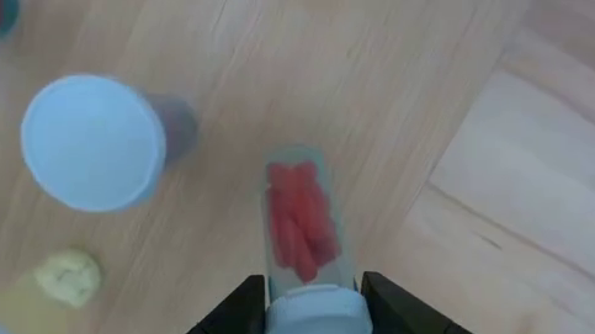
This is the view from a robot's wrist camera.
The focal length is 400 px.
For someone facing the lens head-on, which arm, left or right, would have to reach across their body to touch the white cap seen at [94, 136]?
left
Is a small rightward camera yaw a good way to centre the white cap seen at [94, 136]?
no
Taking the top-left corner as the origin, which would have the maximum y pixel coordinate, the small bottle seen at [318, 332] or the white cap seen at [94, 136]?
the small bottle
After turning the picture upside down, would the small bottle seen at [318, 332] end up nearer the top edge than the white cap seen at [94, 136]?
yes
